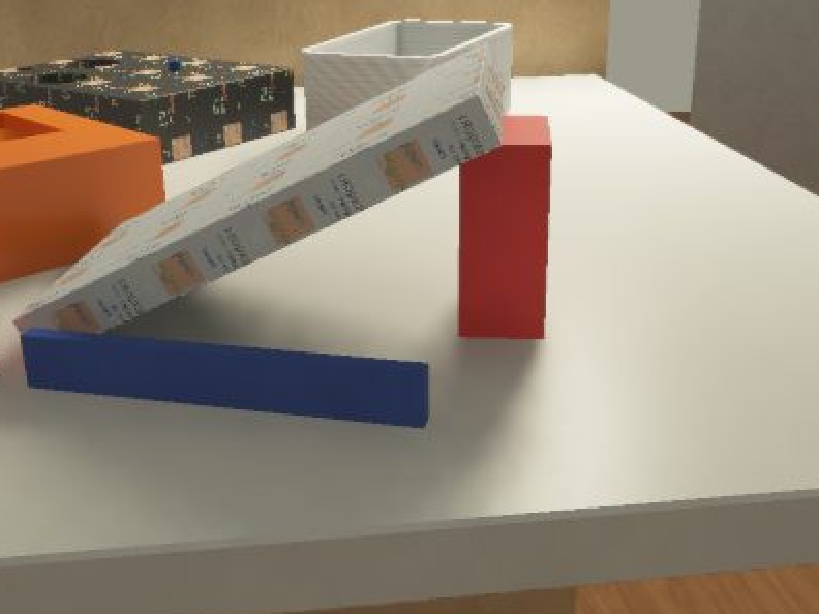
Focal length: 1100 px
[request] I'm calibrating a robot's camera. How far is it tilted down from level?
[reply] 21°
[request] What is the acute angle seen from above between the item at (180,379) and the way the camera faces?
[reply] 76°
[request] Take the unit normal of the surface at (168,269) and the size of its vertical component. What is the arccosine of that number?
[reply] 90°
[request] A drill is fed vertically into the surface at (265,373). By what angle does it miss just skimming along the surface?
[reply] 0°
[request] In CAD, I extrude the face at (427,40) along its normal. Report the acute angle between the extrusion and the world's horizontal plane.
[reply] 0°
